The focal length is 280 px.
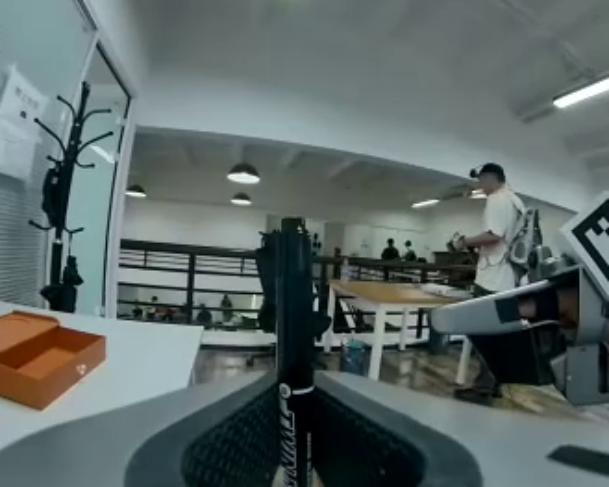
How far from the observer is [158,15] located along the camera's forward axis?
7.300 feet

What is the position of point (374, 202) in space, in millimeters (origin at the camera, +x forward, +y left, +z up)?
(4817, -1233, 711)

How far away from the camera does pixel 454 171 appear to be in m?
3.263

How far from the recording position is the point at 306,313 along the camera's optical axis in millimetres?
96

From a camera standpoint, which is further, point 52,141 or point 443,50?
point 443,50

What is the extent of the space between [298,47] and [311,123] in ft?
3.168

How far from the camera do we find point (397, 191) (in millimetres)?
4846

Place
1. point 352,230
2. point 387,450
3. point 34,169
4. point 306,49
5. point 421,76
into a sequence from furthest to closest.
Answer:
point 352,230 → point 421,76 → point 306,49 → point 34,169 → point 387,450

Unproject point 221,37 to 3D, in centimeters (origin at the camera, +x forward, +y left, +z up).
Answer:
(258.6, 89.7, 226.1)

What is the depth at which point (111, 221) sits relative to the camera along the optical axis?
2.188 metres

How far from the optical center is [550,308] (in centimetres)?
18.0

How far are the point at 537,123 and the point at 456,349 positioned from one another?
398.0 cm

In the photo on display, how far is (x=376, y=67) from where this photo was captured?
302.3 cm

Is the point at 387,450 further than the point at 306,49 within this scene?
No

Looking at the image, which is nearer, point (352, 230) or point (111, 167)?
point (111, 167)

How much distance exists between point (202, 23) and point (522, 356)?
3.697 m

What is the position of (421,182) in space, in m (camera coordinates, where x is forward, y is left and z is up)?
(4.725, -2.068, 1.075)

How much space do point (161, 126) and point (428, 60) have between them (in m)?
3.334

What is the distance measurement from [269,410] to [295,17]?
3756mm

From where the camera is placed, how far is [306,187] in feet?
15.037

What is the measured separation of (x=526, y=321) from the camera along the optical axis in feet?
0.622

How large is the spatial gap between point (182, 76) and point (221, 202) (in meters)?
2.216

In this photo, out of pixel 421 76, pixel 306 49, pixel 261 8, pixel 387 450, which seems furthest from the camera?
pixel 421 76
